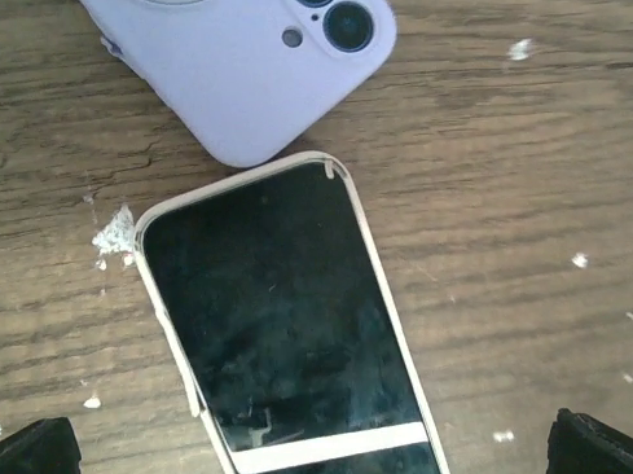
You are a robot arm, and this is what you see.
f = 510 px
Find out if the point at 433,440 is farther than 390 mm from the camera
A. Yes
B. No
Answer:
B. No
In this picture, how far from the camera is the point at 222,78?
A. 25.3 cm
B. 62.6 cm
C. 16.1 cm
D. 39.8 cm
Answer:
C. 16.1 cm
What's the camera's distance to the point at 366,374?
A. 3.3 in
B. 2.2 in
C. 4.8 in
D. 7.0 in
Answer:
D. 7.0 in
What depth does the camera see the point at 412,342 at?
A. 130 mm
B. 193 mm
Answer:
B. 193 mm
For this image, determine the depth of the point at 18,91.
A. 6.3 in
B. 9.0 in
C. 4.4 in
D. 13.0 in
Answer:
A. 6.3 in
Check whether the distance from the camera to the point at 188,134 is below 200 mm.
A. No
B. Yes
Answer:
B. Yes
